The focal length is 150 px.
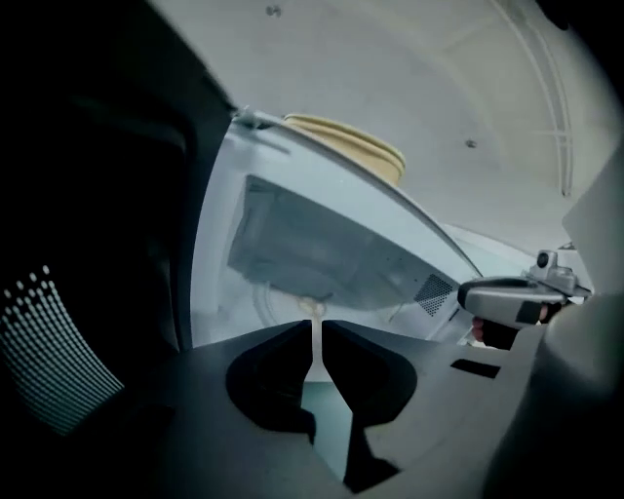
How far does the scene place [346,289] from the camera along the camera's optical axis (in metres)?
0.414

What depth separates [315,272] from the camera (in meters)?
0.412

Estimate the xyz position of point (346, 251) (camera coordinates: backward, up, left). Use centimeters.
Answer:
(-40.5, -1.0, -9.0)

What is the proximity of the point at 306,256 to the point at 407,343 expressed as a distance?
34.2 centimetres

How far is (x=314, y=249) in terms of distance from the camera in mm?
391

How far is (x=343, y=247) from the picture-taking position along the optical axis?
39.9cm

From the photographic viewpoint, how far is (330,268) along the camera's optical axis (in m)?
0.419

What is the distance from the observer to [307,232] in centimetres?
36.8

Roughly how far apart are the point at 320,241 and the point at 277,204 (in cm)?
14.2

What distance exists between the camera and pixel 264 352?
61mm

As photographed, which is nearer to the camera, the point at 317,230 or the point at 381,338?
the point at 381,338

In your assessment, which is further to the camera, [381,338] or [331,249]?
[331,249]

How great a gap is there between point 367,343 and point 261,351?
53 millimetres

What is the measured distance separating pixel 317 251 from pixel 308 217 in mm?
96

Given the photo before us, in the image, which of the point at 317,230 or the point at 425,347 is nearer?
the point at 425,347

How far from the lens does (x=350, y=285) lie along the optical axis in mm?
427

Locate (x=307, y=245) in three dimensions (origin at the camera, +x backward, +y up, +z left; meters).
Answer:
(-0.382, 0.009, 0.017)

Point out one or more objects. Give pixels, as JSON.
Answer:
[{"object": "round clear glass turntable plate", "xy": [261, 291]}]
